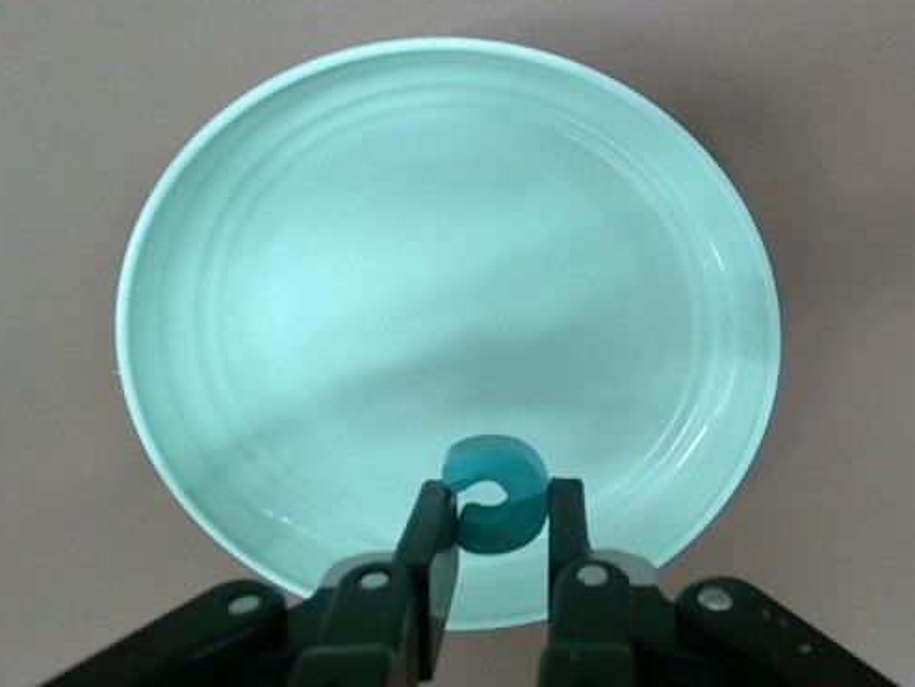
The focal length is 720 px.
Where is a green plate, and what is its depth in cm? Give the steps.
Location: (318, 279)
Opposite edges: (115, 338), (773, 281)
Size in the image = sqrt((773 - 115)^2 + (338 - 281)^2) = 660 px
Physical size: about 18.8 cm
Distance from the camera = focal length * physical size / size in the image = 720 * 18.8 / 660 = 20.5 cm
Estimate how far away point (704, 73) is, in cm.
21.7
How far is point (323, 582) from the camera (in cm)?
12.5
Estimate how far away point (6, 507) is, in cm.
25.5
